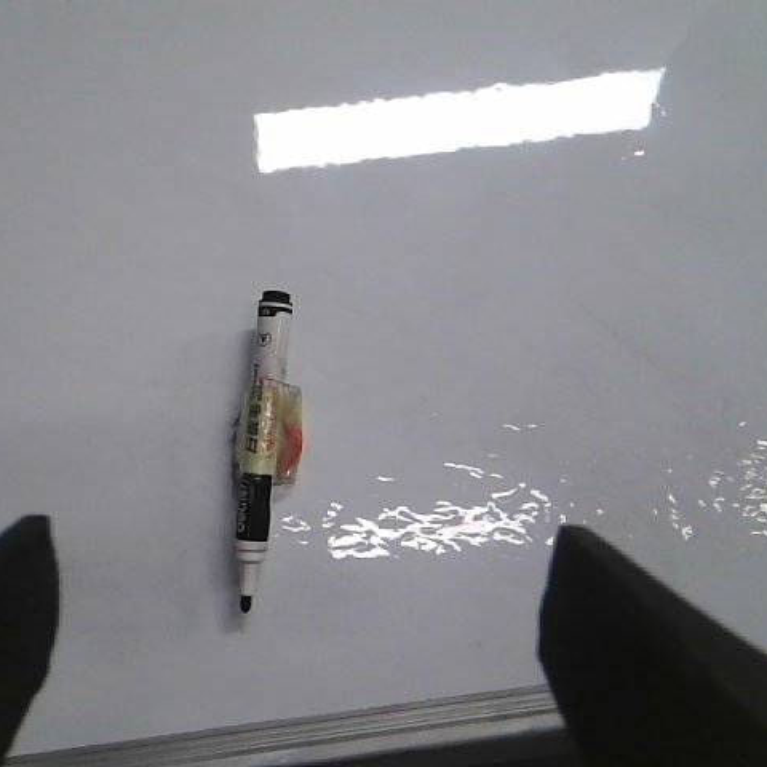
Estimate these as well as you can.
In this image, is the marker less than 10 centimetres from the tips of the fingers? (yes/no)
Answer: No.
